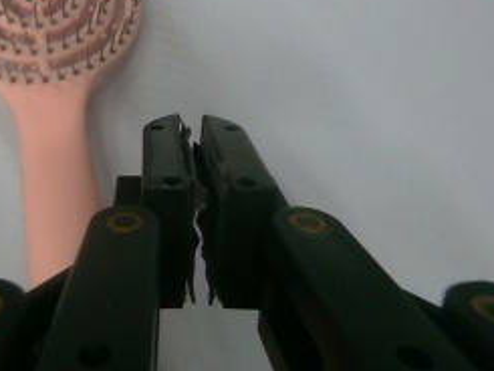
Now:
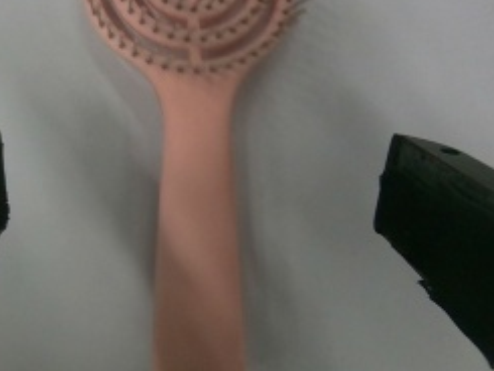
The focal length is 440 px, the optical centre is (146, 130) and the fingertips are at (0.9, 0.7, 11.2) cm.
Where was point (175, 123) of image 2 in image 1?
[28, 132]
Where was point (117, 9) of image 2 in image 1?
out of view
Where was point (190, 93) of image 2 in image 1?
[40, 101]
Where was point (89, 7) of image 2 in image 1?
out of view
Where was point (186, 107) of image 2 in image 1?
[38, 114]
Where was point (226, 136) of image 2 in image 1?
[82, 138]
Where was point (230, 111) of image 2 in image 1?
[82, 112]
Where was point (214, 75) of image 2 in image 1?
[63, 82]
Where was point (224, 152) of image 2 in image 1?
[82, 153]
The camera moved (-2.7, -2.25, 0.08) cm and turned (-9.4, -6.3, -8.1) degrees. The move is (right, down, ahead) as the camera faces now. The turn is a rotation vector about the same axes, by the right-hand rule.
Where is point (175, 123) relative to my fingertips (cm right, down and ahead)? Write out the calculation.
Same point in image 1: (28, 132)
Lens distortion: small
Without the rotation = (28, 132) rotated by (9.4, 6.3, 8.1) degrees = (83, 47)
Parallax in x = 83 - 175 = -92 px
Pixels from centre = 83 - 146 = -63 px
Depth = (focal length * move right - pixels from centre * move ahead) / parallax = (440 * (-2.7) - (-63) * 0.08) / (-92) = (-1188 - (-5.04)) / (-92) = -1182.96 / (-92) = 12.9 cm
Right of the camera = (x - centre x) * depth / focal length = (175 - 146) * 12.9 / 440 = 0.9 cm
Down from the camera = (y - centre y) * depth / focal length = (123 - 130) * 12.9 / 440 = -0.2 cm
From the fingertips = (right, down, depth) - fingertips = (0.9, -0.2, 12.9) - (0.9, 0.7, 11.2) = (0.0, -0.9, 1.7) cm
Between the fingers? no
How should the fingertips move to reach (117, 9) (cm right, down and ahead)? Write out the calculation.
Same point in image 1: out of view, so can't triangulate
Depth ≈ 13.8 cm
Right of the camera = (x - centre x) * depth / focal length = (117 - 146) * 13.8 / 440 = -0.9 cm
Down from the camera = (y - centre y) * depth / focal length = (9 - 130) * 13.8 / 440 = -3.8 cm
From the fingertips = (right, down, depth) - fingertips = (-0.9, -3.8, 13.8) - (0.9, 0.7, 11.2) = (-1.8, -4.5, 2.6) cm
Between the fingers? no
